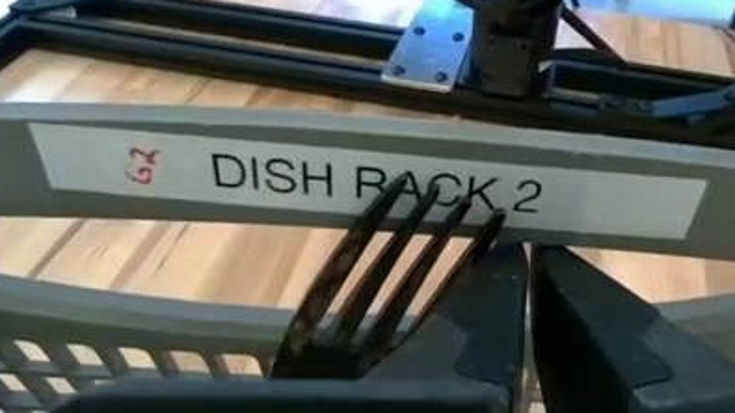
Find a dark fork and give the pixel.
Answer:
[389,265]

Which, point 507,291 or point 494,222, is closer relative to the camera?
point 507,291

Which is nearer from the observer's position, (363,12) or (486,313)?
(486,313)

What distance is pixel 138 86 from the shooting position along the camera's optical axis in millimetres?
447

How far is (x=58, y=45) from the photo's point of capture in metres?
0.479

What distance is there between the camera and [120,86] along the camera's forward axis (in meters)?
0.447

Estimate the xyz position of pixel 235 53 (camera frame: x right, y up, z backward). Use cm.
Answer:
(-9.4, 11.2, -44.9)

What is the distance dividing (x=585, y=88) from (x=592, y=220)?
371 millimetres

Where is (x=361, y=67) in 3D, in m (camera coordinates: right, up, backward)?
(-0.003, 0.099, -0.428)

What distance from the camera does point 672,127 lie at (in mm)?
374

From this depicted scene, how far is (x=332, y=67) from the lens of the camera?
43.3 cm

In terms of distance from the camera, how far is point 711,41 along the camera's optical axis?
1.567 feet

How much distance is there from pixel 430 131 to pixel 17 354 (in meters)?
0.126

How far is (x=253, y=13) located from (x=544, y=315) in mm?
446

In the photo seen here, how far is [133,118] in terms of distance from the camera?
0.100 metres

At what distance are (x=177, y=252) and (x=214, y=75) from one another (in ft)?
0.508

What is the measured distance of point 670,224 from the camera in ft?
0.319

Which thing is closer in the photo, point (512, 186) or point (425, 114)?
point (512, 186)
